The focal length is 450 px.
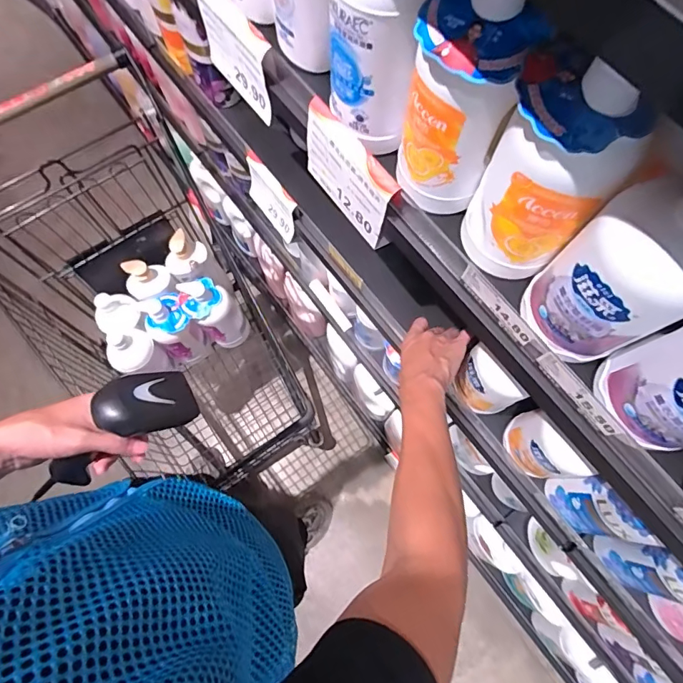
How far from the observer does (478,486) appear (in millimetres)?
999

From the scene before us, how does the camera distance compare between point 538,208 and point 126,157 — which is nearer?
point 538,208

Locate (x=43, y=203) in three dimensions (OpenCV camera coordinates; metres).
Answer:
(-0.534, -0.247, 0.812)

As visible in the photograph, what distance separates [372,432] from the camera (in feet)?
4.952

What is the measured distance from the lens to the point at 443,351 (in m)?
0.593

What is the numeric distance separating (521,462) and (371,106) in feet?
1.698

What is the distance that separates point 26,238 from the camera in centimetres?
84.9

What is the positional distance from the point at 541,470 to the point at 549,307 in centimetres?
33.1

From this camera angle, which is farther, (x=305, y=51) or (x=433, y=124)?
(x=305, y=51)

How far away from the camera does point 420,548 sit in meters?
0.352

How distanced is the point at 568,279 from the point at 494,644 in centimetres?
151.3

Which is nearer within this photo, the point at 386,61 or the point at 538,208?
the point at 538,208

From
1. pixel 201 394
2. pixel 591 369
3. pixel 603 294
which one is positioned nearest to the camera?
pixel 603 294

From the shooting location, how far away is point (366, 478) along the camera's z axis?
4.929ft

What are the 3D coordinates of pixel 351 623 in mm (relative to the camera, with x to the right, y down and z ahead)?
(6, 176, 279)

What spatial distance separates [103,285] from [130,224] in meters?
0.165

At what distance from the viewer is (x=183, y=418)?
497mm

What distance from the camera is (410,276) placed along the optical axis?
2.522 feet

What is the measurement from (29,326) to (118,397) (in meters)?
0.510

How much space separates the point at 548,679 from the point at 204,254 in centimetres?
158.0

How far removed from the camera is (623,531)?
0.528m

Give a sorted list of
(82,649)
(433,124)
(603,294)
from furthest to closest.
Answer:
(433,124)
(603,294)
(82,649)

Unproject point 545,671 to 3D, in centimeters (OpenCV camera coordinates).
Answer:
(62.8, 101.7, 137.6)
